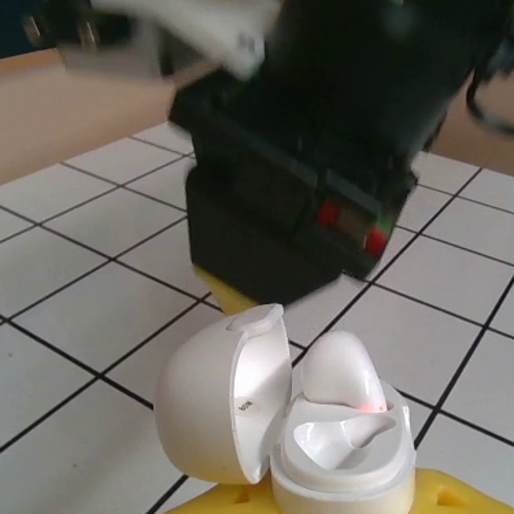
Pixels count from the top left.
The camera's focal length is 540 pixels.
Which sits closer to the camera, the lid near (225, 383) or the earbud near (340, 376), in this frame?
lid

